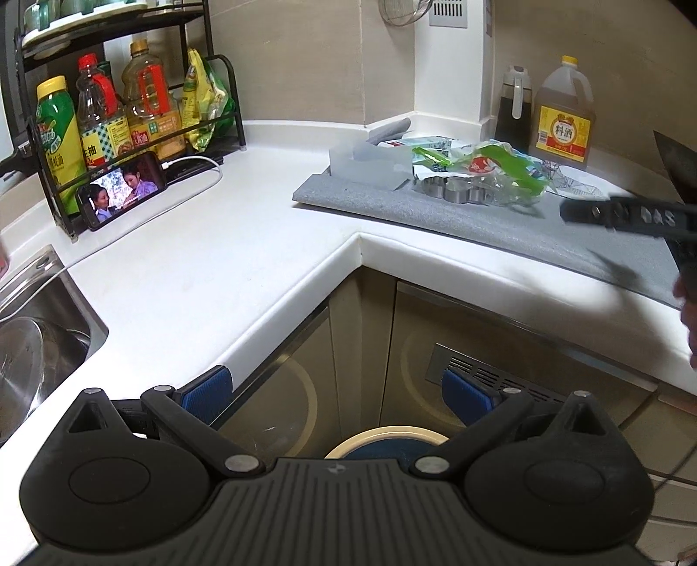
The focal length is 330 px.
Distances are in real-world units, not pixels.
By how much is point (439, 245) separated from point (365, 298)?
13.7 centimetres

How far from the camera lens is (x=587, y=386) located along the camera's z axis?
11.25 inches

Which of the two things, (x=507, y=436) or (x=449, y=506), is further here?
(x=507, y=436)

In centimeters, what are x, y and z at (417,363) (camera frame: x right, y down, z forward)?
(10.7, 9.9, 43.8)

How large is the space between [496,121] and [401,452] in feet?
2.42

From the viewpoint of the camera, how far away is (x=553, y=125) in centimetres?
50.0

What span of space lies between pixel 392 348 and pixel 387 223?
0.18 m

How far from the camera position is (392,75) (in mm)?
507

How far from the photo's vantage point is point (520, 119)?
54.4 cm

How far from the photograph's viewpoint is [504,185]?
36.0cm

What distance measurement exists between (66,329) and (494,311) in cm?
44.6

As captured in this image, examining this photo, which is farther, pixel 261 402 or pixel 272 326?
pixel 261 402

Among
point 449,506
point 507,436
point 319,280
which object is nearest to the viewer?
point 449,506

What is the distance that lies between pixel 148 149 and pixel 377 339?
50.4 cm

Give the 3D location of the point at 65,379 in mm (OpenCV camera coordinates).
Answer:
(-249, 79, 211)

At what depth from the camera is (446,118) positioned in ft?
1.97

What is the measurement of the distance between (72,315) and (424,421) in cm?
54.1

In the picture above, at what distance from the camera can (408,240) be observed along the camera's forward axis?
1.057ft

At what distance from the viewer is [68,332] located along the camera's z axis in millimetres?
259

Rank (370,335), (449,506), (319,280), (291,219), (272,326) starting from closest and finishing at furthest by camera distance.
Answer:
(449,506), (272,326), (319,280), (291,219), (370,335)

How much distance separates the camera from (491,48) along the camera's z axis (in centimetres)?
52.4

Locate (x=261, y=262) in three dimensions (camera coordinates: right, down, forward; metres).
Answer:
(-0.075, -0.029, 0.308)

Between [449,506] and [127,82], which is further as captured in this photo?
[127,82]
